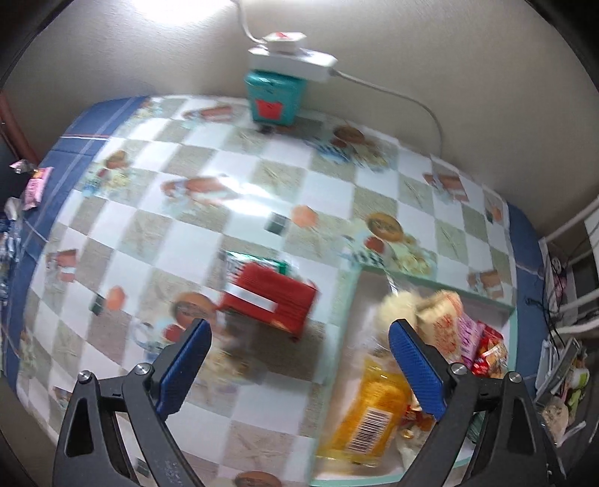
Which is the more faraway one, the red snack pack at column 261, row 293 or the green packet at column 236, row 261?

green packet

Estimate the physical length of the red snack pack at column 261, row 293 from the picture. Report lengths in millimetres. Leave out the unit.

67

What width must the gripper clear to close on the red snack pack at column 261, row 293 (millimetres)? Leave out the unit.

40

